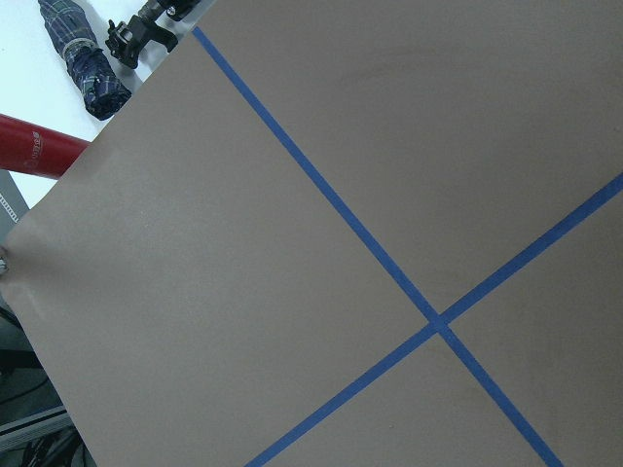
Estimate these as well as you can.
**Question:** What's the extra depth of the spot at (183,247) beyond the spot at (466,245)? (Unit: cm) No need to be exact. Number only.
**Answer:** 10

**Question:** How far is the spot at (310,412) from where the picture was taken? (Unit: cm) No need to be exact. Number only.
**Answer:** 43

**Question:** nearer the camera? the spot at (84,335) or the spot at (348,83)
**Answer:** spot at (348,83)

**Question:** How far away does the spot at (221,306) sit from the point where this was shot? (Unit: cm) No need to be exact. Number only.
**Answer:** 47

**Question:** How far into the scene is the spot at (380,90), counting from the camera? (Unit: cm) No need to be exact. Number only.
**Answer:** 42

